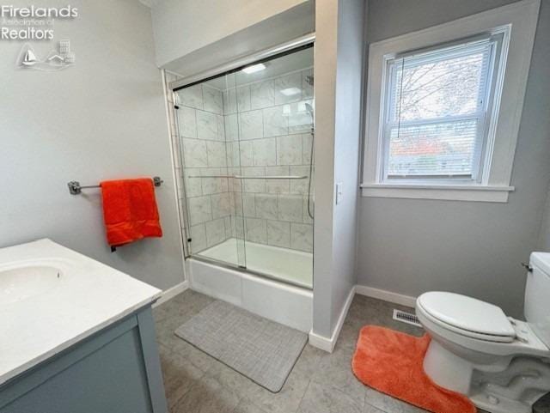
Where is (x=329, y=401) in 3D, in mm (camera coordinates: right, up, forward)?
(281, -1003, 1136)

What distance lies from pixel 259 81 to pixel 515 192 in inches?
87.4

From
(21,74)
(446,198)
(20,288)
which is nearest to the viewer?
(20,288)

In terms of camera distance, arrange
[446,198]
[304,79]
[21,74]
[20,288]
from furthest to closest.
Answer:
[304,79]
[446,198]
[21,74]
[20,288]

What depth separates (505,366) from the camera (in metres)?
1.06

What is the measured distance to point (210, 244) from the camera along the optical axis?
2.44 m

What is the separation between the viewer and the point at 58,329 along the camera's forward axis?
1.85 feet

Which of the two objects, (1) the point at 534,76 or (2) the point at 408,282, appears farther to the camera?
(2) the point at 408,282

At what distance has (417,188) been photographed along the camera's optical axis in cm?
167

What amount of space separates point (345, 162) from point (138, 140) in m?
1.59

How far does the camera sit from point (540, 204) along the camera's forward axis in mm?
1354

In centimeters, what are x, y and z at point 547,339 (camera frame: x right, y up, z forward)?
(118, -58, 96)

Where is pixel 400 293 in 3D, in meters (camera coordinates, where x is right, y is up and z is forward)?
(1.06, -0.74, 1.88)

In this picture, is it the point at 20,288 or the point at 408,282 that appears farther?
the point at 408,282

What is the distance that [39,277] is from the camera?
986 mm

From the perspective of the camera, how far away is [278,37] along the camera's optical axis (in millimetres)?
1453

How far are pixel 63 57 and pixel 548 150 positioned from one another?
9.70ft

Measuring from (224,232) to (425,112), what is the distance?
2215 millimetres

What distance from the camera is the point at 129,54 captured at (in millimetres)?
1660

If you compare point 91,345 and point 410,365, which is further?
point 410,365

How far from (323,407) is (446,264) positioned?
51.9 inches

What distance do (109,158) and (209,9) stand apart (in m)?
1.23

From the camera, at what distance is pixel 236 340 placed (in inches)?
60.7
